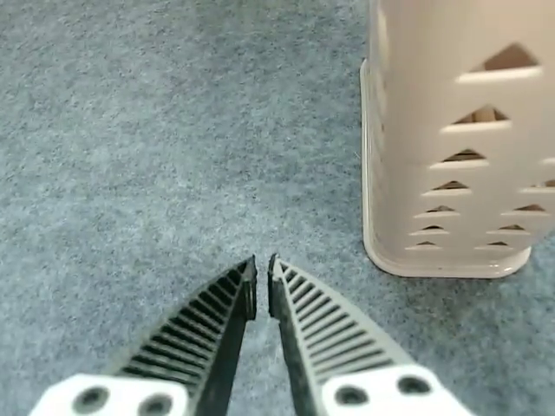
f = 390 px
| depth reading for the basket at 451,148 (mm) | 94 |
| pixel 131,27 depth (mm) | 300 |
| nearer item, pixel 411,222 vs pixel 113,316 | pixel 411,222 |
| direct distance pixel 113,316–the basket at 451,148 (mm) | 173 |
| pixel 406,233 z distance from camera (mm) | 142 |
| dist pixel 470,308 to pixel 200,34 (mm) | 244 |
| pixel 3,307 range from camera (mm) | 209 |
| spatial distance pixel 3,307 to pixel 406,233 (mm) | 209 |
